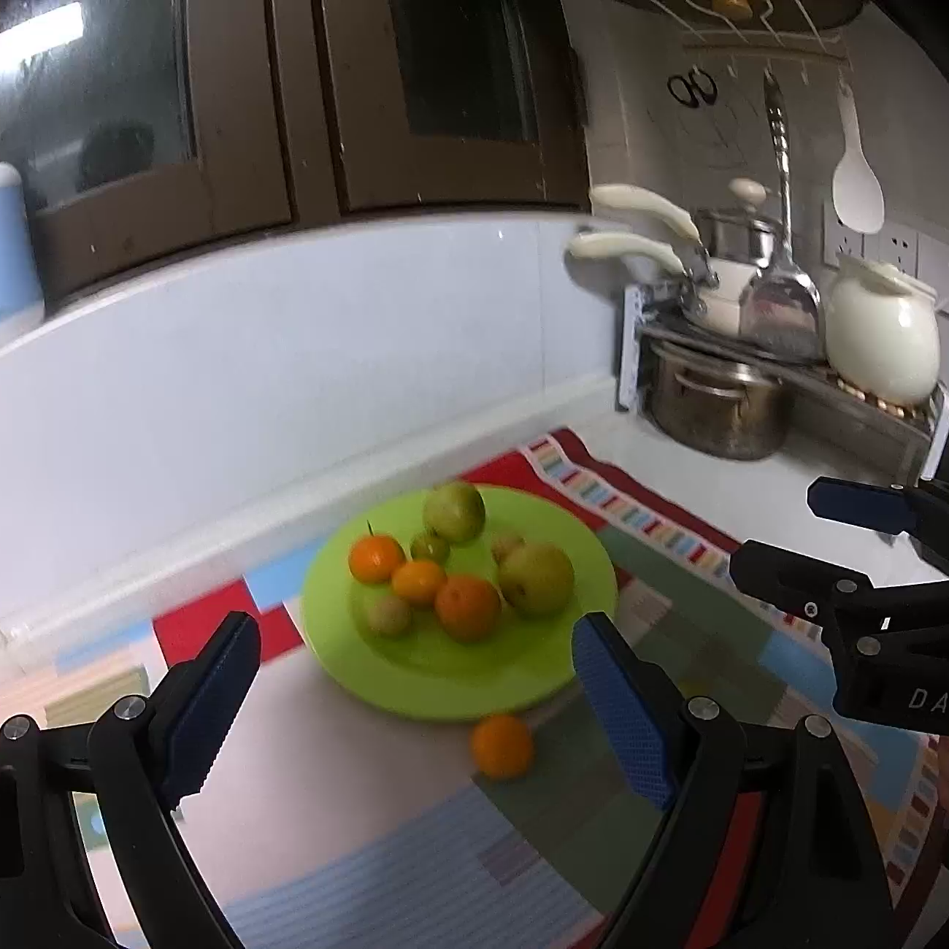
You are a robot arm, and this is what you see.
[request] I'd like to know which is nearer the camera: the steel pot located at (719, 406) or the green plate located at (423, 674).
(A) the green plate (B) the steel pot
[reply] A
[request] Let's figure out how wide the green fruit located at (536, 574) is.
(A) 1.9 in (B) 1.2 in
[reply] A
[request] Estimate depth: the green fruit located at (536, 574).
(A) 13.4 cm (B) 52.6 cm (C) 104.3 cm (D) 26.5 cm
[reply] D
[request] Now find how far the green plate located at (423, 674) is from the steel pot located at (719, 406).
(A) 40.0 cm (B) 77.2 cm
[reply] A
